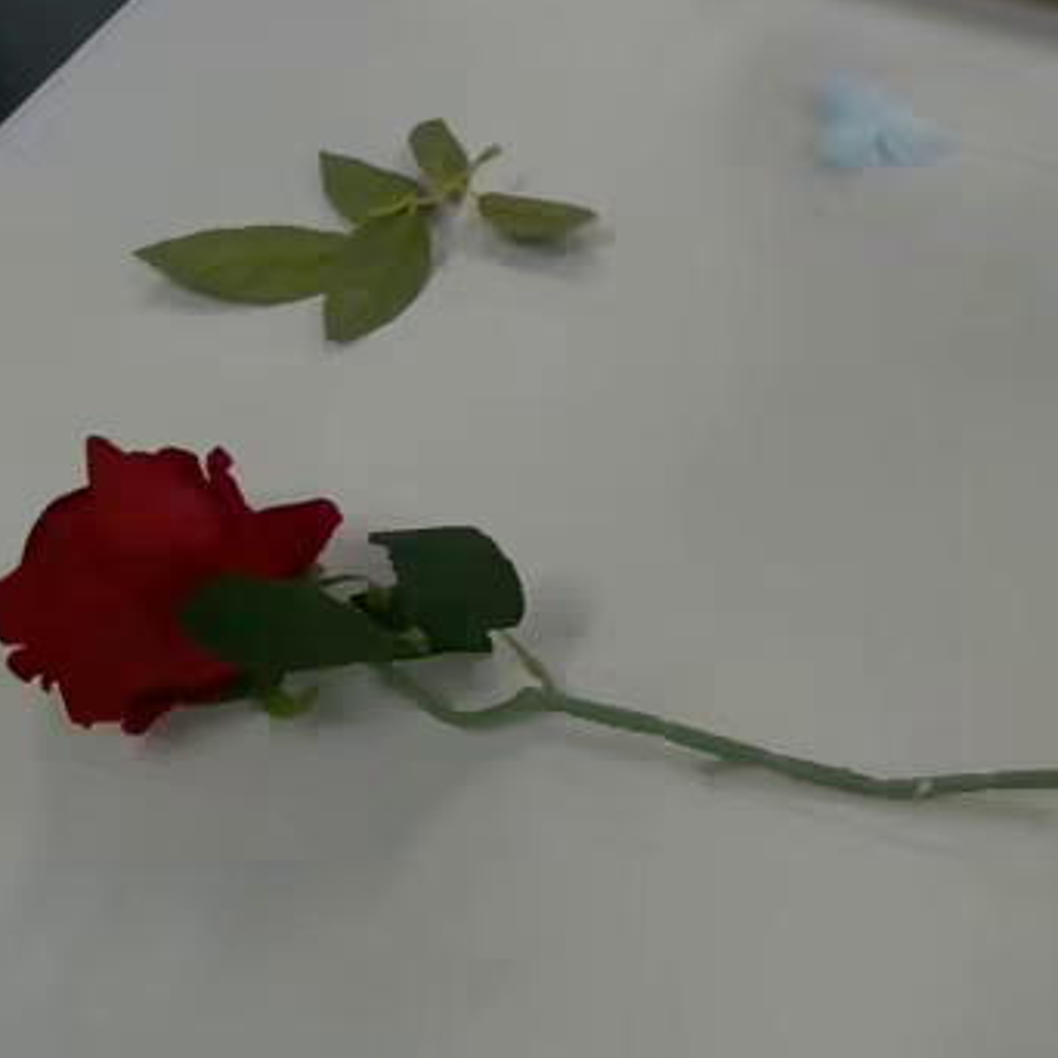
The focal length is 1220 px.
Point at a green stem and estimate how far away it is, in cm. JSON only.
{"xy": [542, 700], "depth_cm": 36.1}
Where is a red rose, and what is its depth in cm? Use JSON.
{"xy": [97, 595], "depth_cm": 30.4}
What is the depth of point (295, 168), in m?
0.48
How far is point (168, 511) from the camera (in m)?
0.31
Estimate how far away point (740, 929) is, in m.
0.34
